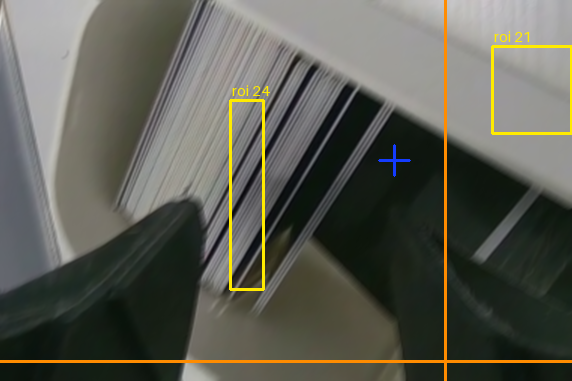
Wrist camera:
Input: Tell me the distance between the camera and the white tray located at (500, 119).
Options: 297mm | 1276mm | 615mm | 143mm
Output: 143mm
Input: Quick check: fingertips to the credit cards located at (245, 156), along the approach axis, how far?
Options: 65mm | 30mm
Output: 30mm
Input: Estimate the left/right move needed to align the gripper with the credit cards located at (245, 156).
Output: left: 14mm
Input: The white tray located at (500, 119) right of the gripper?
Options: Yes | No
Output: Yes
